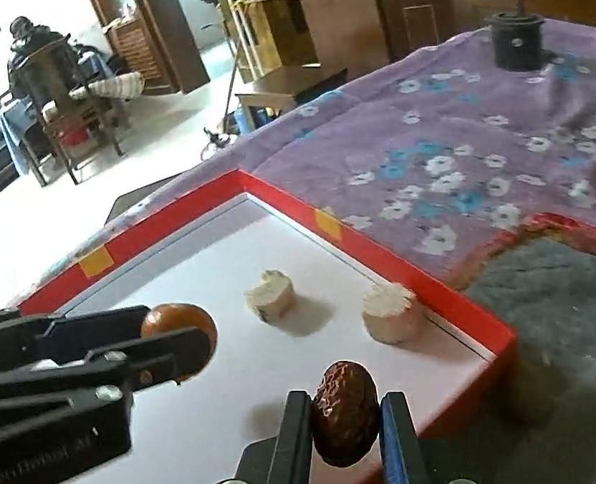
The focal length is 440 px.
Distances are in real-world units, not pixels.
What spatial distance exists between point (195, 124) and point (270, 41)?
38.78 inches

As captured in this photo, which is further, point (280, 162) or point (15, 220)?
point (15, 220)

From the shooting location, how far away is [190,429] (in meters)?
0.193

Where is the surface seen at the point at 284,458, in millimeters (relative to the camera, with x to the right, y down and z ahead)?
(-4, 45, 85)

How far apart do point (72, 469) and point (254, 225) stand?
0.244 m

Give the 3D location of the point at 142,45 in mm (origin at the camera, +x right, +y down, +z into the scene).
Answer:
(-1432, -1819, 3593)

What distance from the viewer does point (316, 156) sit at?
0.387 metres

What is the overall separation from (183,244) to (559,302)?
259 millimetres

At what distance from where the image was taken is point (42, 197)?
2907mm

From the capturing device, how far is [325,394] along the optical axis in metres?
0.113

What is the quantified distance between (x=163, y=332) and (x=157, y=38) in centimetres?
381.3

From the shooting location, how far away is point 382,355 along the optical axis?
19.8cm

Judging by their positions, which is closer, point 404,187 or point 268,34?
point 404,187

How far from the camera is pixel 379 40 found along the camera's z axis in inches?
56.56

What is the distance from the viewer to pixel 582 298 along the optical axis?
18.8 centimetres

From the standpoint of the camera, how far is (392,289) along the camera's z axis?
206 millimetres

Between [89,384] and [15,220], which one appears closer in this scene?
[89,384]
